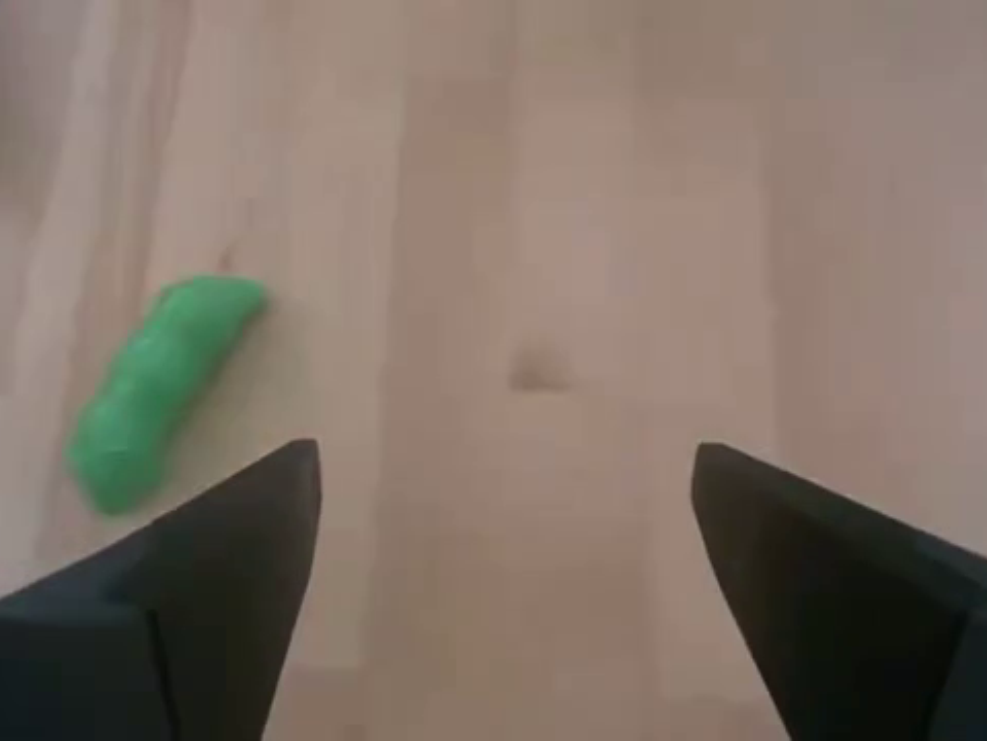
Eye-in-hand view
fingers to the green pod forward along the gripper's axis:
11.0 cm
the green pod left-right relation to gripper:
left
